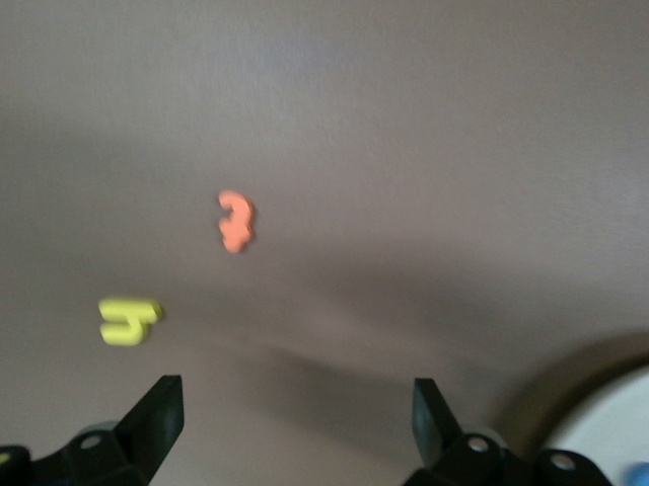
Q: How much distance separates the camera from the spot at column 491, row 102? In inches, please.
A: 8.0
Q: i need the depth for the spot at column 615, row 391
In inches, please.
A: 8.3
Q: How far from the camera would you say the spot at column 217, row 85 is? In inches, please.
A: 8.3
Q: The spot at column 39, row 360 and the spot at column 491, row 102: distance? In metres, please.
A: 0.306
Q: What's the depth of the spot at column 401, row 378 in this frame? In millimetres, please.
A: 230
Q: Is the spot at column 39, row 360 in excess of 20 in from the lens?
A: nope
